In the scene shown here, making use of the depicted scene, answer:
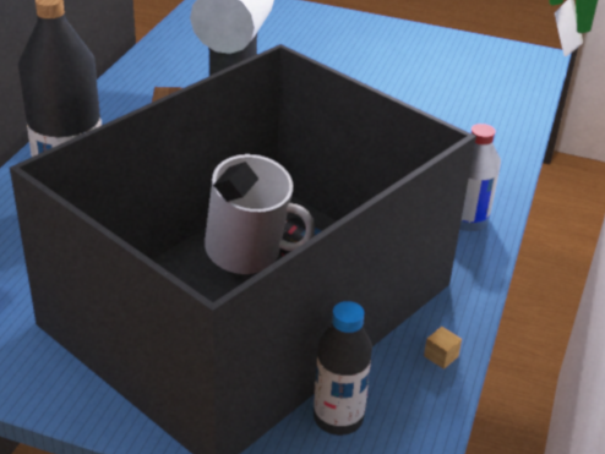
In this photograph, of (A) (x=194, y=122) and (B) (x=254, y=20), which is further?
(B) (x=254, y=20)

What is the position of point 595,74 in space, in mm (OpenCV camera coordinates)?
(842, -439, 2739)

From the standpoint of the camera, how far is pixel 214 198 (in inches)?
42.78

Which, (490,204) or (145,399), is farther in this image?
(490,204)

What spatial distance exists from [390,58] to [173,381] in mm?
899

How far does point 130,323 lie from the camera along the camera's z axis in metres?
0.943

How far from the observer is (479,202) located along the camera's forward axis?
1.256 m

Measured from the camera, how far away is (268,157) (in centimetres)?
129.8

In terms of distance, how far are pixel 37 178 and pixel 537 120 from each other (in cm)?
83.8

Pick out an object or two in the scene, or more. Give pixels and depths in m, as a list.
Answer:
- block [235, 181]: 1.040 m
- bottle [481, 180]: 1.234 m
- mug [252, 230]: 1.088 m

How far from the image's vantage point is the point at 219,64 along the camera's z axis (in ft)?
4.604

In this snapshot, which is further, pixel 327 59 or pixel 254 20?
pixel 327 59

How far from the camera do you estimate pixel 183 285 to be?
0.847 metres

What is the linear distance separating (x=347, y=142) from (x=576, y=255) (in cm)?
150.1

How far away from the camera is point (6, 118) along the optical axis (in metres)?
1.641

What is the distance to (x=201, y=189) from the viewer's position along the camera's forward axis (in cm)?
121.9

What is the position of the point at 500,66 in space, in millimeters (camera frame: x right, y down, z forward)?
(343, -278, 1658)

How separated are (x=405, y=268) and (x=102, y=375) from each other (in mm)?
353
